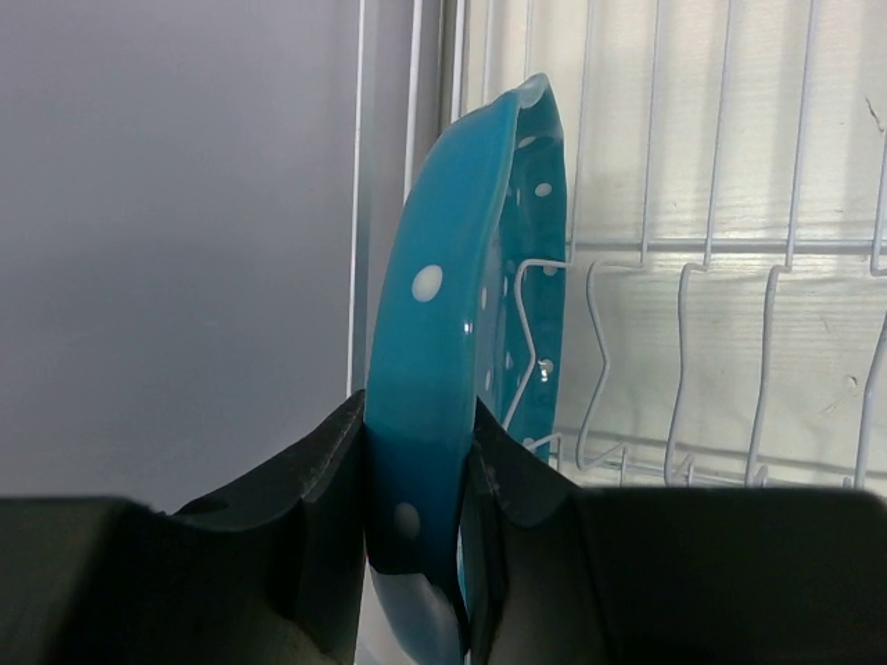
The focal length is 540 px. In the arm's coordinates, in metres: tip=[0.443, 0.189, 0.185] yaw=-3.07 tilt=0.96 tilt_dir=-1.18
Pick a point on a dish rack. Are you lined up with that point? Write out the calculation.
Dish rack: at (725, 324)
Spot straight below the gripper: (512, 383)
Error right in the picture ≈ 0.087 m
Error up in the picture ≈ 0.027 m
Picture right, in the arm's axes = (cos(yaw), sin(yaw)) = (cos(-3.07), sin(-3.07)) = (-0.997, -0.072)
Picture up, in the arm's axes = (-sin(yaw), cos(yaw)) = (0.072, -0.997)
Move = error right × picture right + error up × picture up = 0.087 × (-0.997, -0.072) + 0.027 × (0.072, -0.997) = (-0.085, -0.033) m
New position = tip + move = (0.443, 0.189) + (-0.085, -0.033) = (0.358, 0.156) m
Distance to move = √((-0.085)² + (-0.033)²) = 0.091 m
Lined up (within 0.02 m)? 0.091 ≥ 0.02, so no
